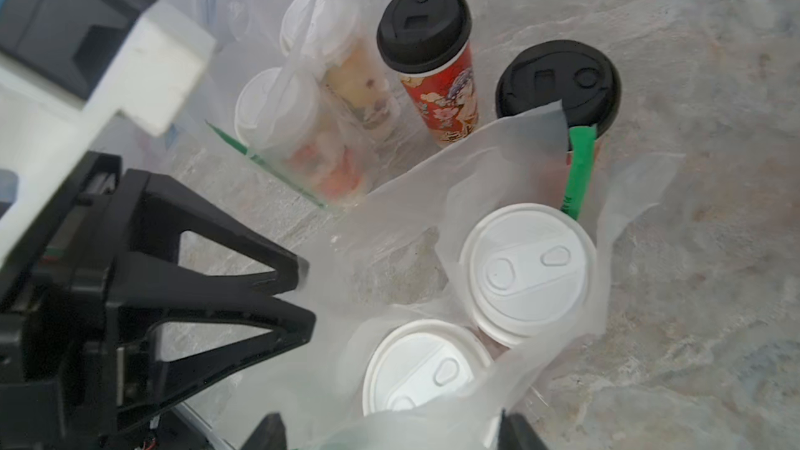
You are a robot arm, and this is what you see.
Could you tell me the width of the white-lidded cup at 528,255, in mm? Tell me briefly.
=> For the white-lidded cup at 528,255, the width is 87 mm.
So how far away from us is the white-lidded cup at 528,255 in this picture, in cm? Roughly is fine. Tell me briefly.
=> Relative to the camera, the white-lidded cup at 528,255 sits at a depth of 27 cm.
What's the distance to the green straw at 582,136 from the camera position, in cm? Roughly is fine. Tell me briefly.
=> Seen from the camera, the green straw at 582,136 lies at a depth of 23 cm.
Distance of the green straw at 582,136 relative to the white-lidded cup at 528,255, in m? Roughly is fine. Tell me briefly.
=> Going straight from the white-lidded cup at 528,255 to the green straw at 582,136 covers 0.08 m.
